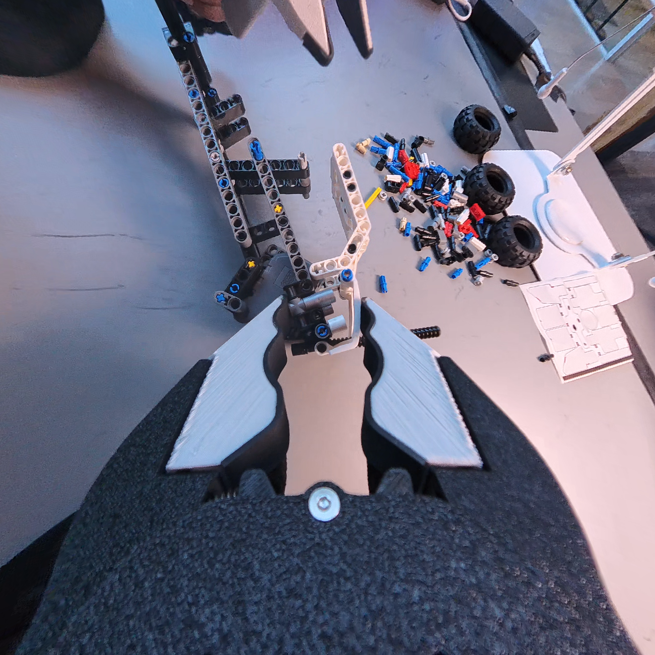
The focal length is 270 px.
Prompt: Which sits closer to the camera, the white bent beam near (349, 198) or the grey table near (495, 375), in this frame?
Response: the white bent beam

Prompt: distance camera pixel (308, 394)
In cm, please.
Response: 19.2 cm

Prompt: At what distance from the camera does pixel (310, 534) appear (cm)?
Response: 4.8 cm

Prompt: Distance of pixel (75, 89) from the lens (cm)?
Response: 20.2 cm

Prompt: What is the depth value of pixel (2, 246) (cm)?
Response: 16.1 cm

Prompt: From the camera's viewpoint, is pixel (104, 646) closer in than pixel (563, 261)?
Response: yes

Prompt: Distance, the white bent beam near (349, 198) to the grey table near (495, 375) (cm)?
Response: 21.0 cm

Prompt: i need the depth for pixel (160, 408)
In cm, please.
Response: 7.5 cm

